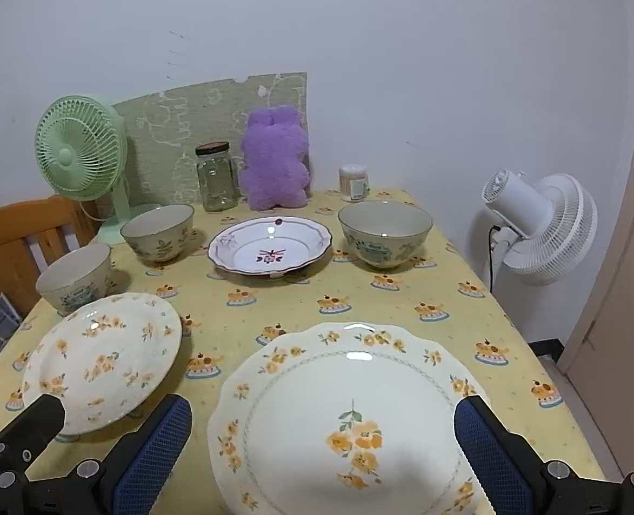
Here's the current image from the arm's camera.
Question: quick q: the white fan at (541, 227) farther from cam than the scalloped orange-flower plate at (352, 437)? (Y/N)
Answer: Y

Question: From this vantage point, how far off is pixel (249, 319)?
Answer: 0.371 meters

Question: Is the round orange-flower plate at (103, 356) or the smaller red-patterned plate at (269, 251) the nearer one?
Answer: the round orange-flower plate

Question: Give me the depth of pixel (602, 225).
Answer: 0.854 meters

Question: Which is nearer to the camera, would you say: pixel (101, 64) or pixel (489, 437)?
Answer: pixel (489, 437)

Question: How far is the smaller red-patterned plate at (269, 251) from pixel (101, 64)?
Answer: 0.627 meters

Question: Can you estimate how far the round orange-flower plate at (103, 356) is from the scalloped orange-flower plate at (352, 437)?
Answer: 0.287 meters

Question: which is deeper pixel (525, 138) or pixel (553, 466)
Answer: pixel (525, 138)

